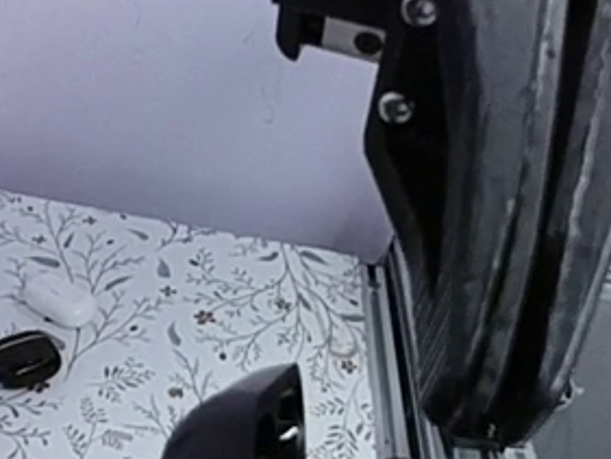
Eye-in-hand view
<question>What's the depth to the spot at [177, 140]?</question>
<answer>Around 0.760 meters.</answer>
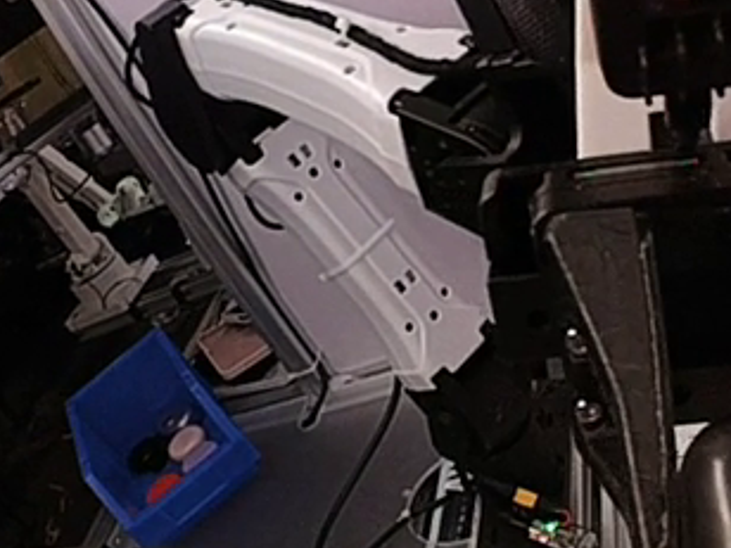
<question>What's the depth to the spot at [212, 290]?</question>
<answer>Around 1.280 meters.</answer>
